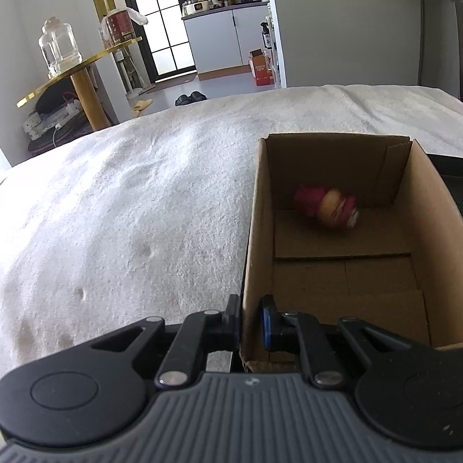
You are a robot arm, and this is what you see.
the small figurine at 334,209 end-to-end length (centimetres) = 6.2
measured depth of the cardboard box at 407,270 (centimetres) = 20.1
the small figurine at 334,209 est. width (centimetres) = 3.2
